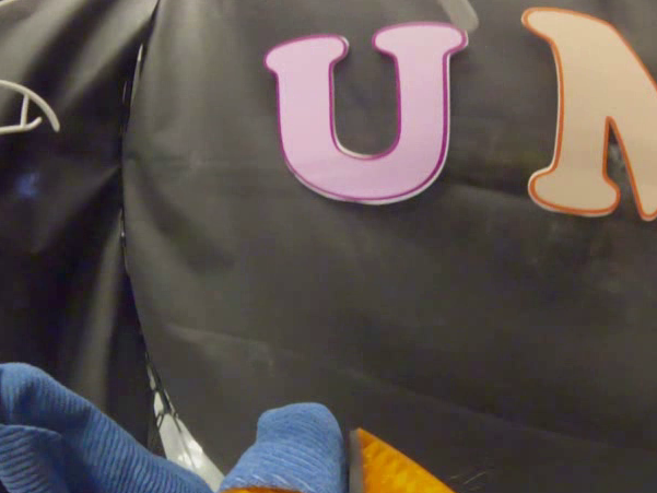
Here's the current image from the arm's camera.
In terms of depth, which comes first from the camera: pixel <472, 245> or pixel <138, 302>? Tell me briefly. Pixel <472, 245>, it seems.
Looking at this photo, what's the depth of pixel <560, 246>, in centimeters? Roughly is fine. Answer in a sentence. I'd estimate 35 centimetres.
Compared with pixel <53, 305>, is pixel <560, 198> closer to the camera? yes
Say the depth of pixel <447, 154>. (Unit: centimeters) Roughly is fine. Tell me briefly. Somewhere near 40 centimetres.
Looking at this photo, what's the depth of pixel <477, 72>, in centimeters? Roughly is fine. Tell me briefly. 35 centimetres.
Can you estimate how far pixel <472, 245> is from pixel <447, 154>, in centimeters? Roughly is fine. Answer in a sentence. I get 13 centimetres.
